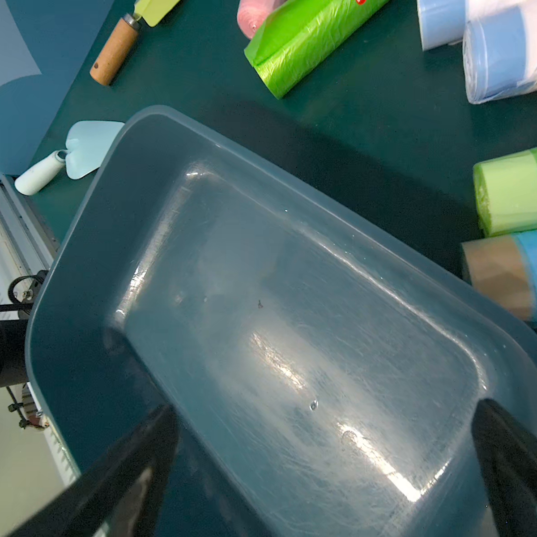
how far left right up down to get on the green roll @ (x=525, y=185)
Spell it out.
Eleven centimetres to the right, then five centimetres up.
Question for the scene: gripper goes 4 centimetres ahead in its facing direction — is the green roll @ (x=525, y=185) still beyond it? Answer yes or no.
Yes.
